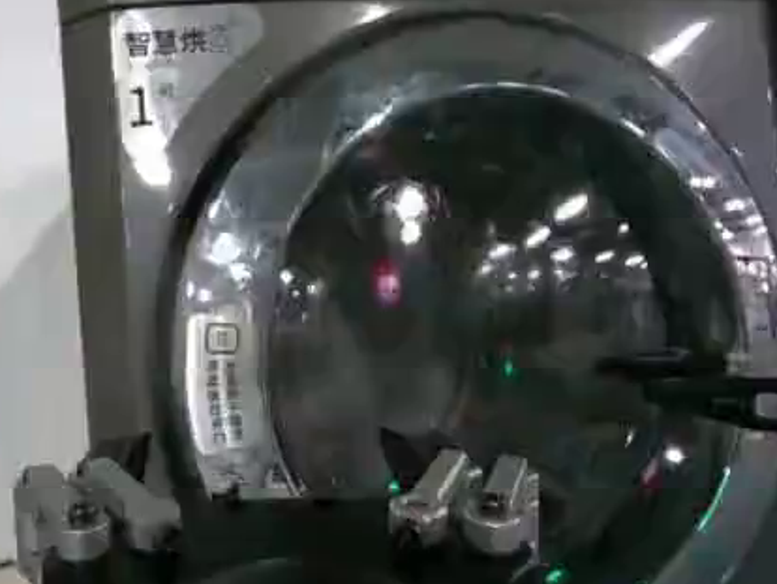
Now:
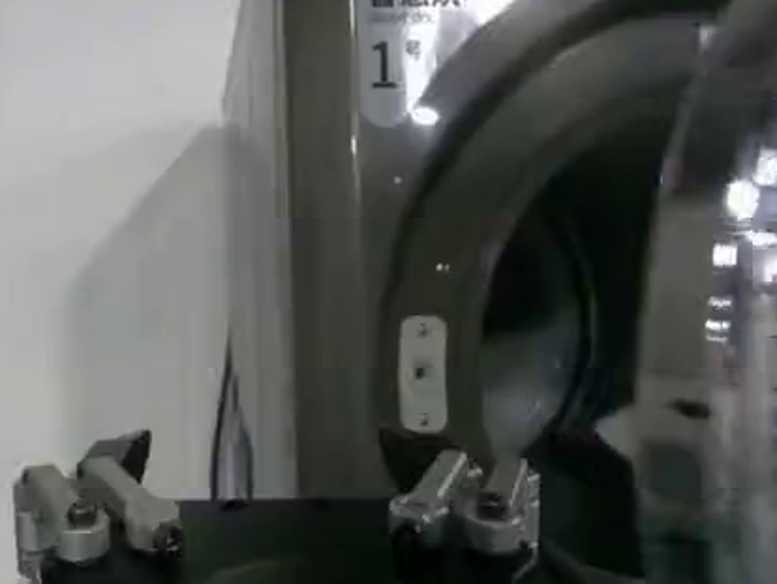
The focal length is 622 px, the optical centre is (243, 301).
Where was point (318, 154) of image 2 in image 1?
[93, 187]
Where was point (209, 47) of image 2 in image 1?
hidden
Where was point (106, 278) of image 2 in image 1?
[10, 313]
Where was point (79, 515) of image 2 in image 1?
on the gripper
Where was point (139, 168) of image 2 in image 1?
[39, 205]
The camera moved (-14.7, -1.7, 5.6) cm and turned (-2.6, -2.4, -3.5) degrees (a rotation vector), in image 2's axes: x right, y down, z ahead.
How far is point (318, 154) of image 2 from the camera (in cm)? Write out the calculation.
In image 1: (93, 187)
Lens distortion: small
Corrected for the turn = (93, 187) rotated by (2.6, 2.4, 3.5) degrees = (127, 151)
Disparity in x = 127 - 318 = -191 px
Pixels from centre = 127 - 243 = -116 px
Depth = (focal length * move right - pixels from centre * move ahead) / disparity = (622 * (-14.7) - (-116) * 5.6) / (-191) = (-9143.4 - (-649.6)) / (-191) = -8493.8 / (-191) = 44.5 cm
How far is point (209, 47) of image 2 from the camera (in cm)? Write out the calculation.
In image 1: hidden, so can't triangulate
Depth ~ 123.4 cm
